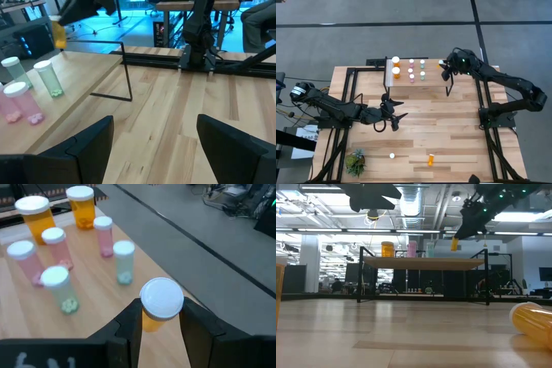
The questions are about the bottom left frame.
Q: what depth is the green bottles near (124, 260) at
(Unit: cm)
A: 20 centimetres
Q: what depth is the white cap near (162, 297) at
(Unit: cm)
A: 10 centimetres
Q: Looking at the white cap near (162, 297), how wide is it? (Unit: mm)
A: 26 millimetres
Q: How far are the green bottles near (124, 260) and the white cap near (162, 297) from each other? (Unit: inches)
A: 5 inches
